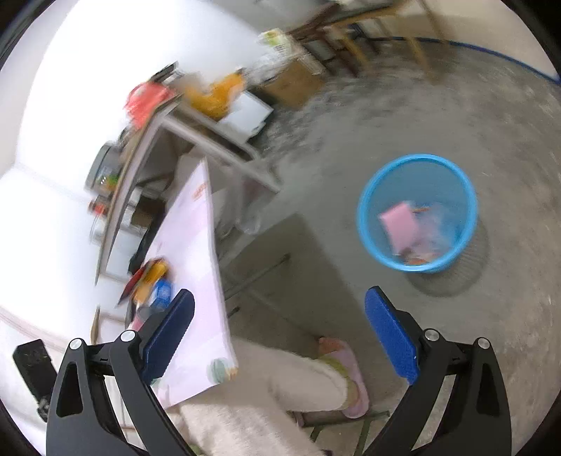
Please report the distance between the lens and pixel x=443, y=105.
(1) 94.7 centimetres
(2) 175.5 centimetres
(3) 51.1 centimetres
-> 3
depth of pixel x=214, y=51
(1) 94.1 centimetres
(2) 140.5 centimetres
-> 2
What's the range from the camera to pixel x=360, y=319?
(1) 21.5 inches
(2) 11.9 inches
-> 1
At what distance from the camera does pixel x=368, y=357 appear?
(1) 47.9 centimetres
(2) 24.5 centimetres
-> 1
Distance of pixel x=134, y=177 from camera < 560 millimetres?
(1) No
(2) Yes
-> 1
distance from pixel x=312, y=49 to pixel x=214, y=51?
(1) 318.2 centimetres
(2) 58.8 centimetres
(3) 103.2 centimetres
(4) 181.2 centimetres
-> 3
